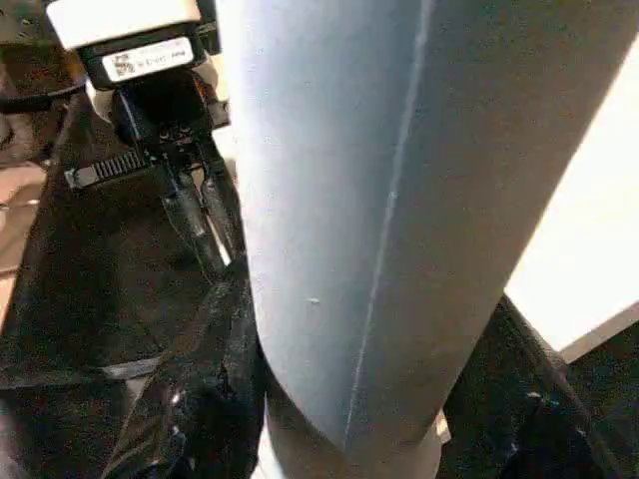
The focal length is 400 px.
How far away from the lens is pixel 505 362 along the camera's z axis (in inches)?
2.72

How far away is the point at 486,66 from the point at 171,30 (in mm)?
180

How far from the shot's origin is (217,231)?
208mm

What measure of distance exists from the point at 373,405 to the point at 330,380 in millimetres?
10

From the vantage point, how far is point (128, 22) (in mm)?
167

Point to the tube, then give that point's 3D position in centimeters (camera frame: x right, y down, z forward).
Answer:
(378,199), at (0.6, -0.5, 4.4)

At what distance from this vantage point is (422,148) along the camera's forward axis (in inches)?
1.56

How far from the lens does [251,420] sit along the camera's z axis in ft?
0.234

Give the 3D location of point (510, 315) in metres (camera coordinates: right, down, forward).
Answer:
(0.037, 0.014, 0.076)

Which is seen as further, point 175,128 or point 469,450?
point 175,128

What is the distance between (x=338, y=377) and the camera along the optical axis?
64 millimetres

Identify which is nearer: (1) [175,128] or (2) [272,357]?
(2) [272,357]

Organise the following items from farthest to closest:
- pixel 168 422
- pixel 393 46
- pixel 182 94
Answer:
1. pixel 182 94
2. pixel 168 422
3. pixel 393 46

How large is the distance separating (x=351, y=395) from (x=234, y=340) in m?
0.022

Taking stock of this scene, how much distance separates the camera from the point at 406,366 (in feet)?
0.206

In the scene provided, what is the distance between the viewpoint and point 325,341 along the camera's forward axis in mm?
59

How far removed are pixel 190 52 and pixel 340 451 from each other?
177 mm

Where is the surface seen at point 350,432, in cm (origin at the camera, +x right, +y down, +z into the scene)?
(0.6, 3.6, 7.4)
